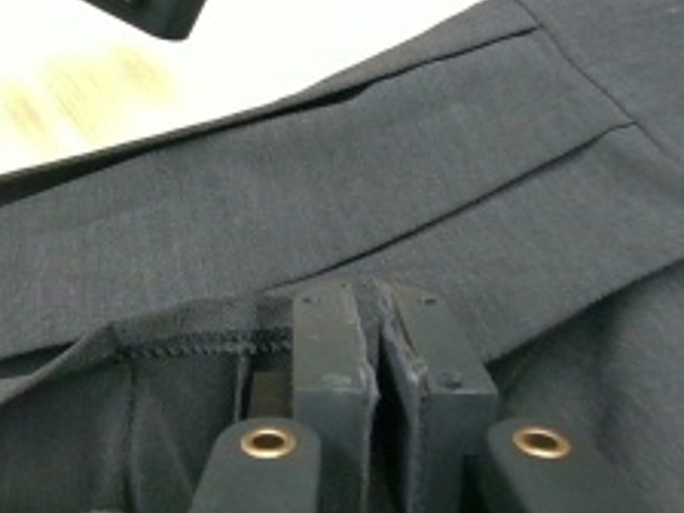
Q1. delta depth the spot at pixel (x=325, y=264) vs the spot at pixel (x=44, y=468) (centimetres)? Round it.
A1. 6cm.

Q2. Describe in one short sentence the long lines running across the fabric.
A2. Long pleat-like folds run diagonally across the fabric.

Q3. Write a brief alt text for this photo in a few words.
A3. Robot gripper at a dark grey garment

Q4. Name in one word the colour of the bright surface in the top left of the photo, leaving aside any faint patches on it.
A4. White

